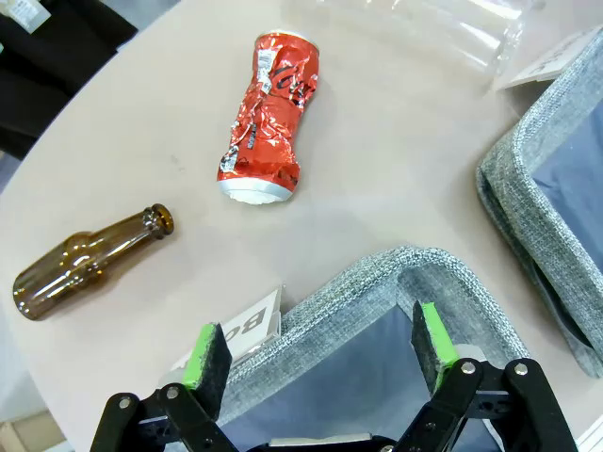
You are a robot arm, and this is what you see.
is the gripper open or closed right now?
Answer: the gripper is open, with its two fingers spread apart.
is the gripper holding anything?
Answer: no, nothing between its fingers
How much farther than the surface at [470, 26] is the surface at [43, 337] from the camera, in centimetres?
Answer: about 4.8 cm
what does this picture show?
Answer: a view down onto a pale table with a crushed red can, a brown glass bottle, a clear plastic item and two grey fabric bins, with a black and green gripper at the bottom edge.
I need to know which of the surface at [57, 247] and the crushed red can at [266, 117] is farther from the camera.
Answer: the surface at [57, 247]
